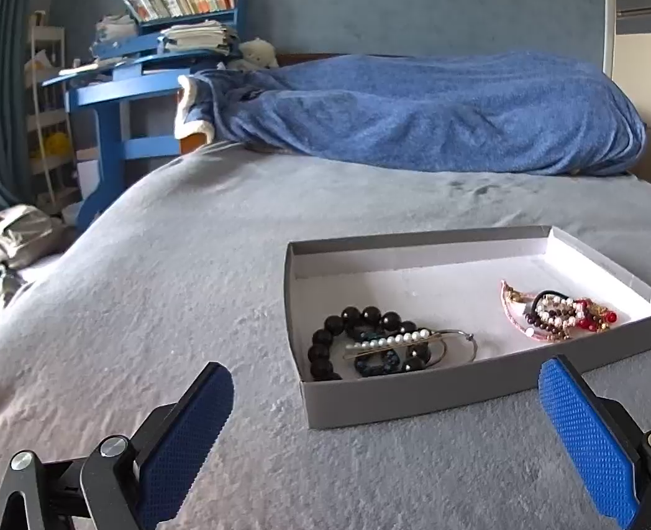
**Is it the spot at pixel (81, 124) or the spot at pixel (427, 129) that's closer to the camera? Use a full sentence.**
Depth-wise, of the spot at pixel (81, 124) and the spot at pixel (427, 129), the nearer is the spot at pixel (427, 129).

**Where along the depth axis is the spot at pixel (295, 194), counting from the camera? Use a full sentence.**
Relative to the camera, the spot at pixel (295, 194) sits at a depth of 627 millimetres.

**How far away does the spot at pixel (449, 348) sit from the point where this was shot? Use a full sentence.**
Seen from the camera, the spot at pixel (449, 348) lies at a depth of 252 millimetres.

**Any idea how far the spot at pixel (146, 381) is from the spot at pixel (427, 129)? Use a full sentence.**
distance from the spot at pixel (146, 381) to the spot at pixel (427, 129) is roughly 914 millimetres

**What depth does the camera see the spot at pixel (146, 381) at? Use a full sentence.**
In camera coordinates, the spot at pixel (146, 381) has a depth of 228 millimetres.

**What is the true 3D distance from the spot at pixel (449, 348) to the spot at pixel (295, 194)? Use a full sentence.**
The spot at pixel (449, 348) and the spot at pixel (295, 194) are 435 millimetres apart.

